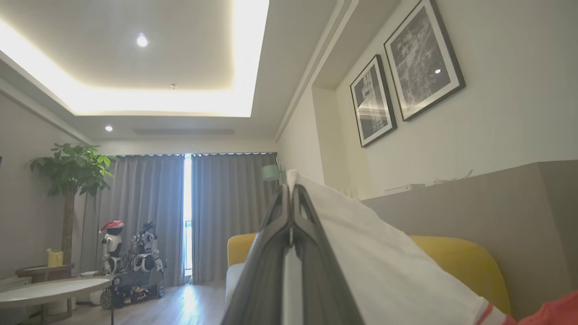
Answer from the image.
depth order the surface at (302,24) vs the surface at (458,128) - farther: The surface at (302,24).
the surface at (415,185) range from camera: 1.21 m.
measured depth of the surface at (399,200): 1.19 m.
